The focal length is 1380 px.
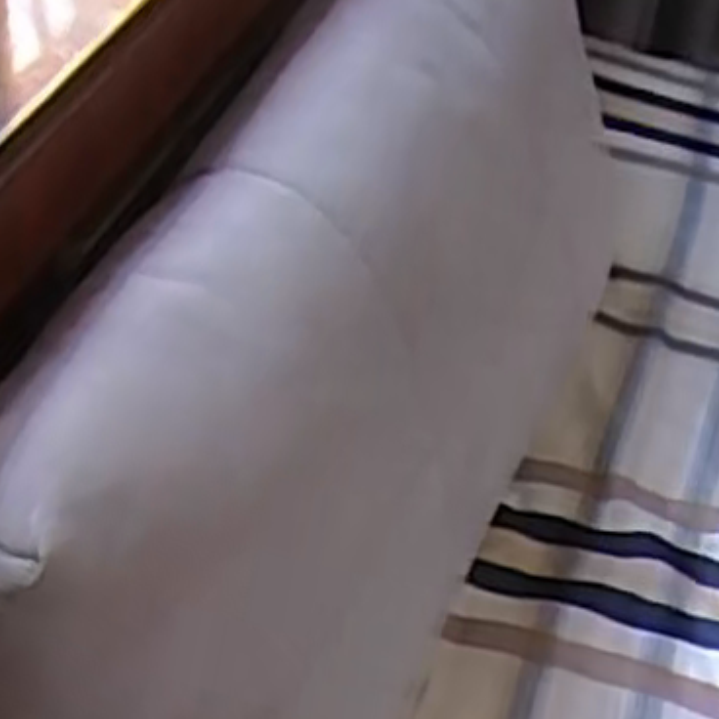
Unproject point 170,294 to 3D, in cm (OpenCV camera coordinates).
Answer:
(-8.6, -2.9, 62.8)

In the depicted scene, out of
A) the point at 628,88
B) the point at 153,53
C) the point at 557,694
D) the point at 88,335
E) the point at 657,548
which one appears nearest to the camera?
the point at 88,335

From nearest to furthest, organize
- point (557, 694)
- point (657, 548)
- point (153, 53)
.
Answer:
point (557, 694) < point (657, 548) < point (153, 53)

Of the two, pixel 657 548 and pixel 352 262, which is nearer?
pixel 352 262

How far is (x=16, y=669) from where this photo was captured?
0.543m

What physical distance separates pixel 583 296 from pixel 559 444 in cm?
16.1

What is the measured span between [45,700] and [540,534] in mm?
519

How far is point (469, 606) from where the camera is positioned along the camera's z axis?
939 mm

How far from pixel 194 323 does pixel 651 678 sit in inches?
17.76

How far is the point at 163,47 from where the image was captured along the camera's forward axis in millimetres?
1088

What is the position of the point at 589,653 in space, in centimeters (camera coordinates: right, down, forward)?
(15.5, 19.8, 91.6)

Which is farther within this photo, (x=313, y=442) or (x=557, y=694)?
(x=557, y=694)

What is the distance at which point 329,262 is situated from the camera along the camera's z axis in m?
0.702

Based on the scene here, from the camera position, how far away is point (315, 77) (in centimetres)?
81.2

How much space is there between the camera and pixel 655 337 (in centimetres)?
117.5

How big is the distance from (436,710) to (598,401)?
0.327m

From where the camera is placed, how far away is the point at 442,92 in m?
0.860

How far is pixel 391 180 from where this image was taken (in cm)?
84.0

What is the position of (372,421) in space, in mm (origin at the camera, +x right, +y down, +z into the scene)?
(7, 33, 740)

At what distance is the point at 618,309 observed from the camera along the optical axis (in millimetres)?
1191

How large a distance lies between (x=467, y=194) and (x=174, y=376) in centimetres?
37.3

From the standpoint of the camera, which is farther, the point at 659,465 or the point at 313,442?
the point at 659,465

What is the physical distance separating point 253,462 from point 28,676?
0.142 metres
